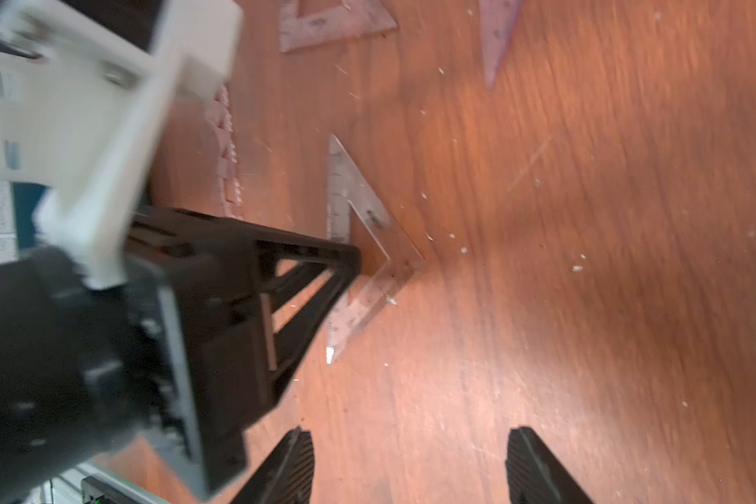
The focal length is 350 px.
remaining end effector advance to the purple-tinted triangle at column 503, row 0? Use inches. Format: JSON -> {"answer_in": 3.8}
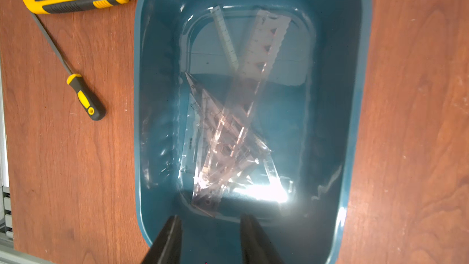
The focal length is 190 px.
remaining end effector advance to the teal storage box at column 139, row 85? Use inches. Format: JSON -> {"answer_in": 3.4}
